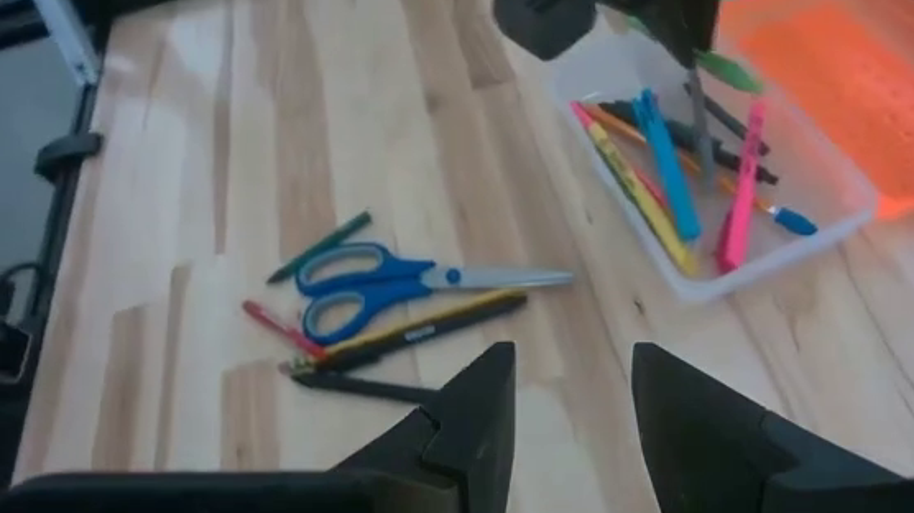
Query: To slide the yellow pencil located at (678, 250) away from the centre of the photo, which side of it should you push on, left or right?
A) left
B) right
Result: A
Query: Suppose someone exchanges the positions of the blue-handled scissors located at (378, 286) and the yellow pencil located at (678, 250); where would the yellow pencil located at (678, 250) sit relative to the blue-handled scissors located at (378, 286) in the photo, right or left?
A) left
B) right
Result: A
